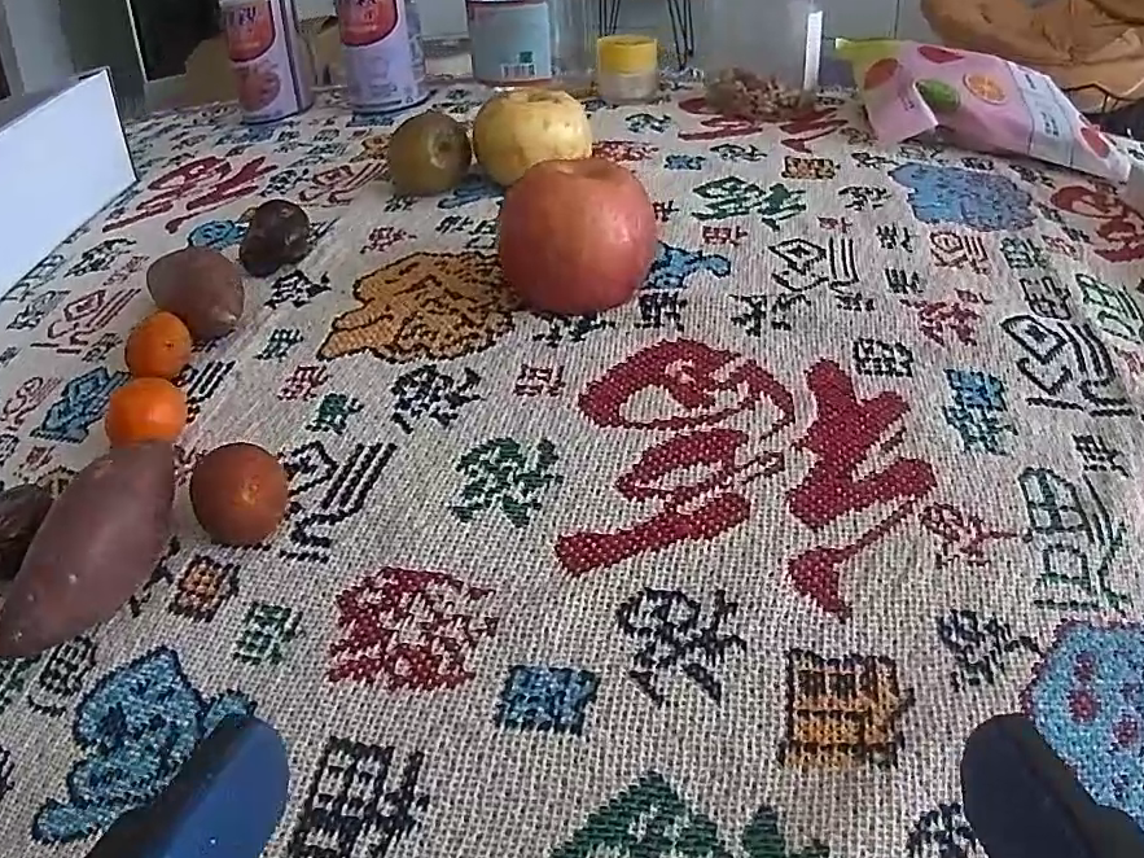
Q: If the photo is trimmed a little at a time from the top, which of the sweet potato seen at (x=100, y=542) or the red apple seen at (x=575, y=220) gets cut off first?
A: the red apple
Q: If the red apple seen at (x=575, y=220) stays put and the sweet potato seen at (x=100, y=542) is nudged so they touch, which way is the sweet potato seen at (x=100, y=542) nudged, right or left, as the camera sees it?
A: right
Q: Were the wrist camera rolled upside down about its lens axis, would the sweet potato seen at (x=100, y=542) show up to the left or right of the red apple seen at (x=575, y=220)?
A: right
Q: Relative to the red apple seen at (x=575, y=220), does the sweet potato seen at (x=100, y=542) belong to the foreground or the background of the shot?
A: the foreground
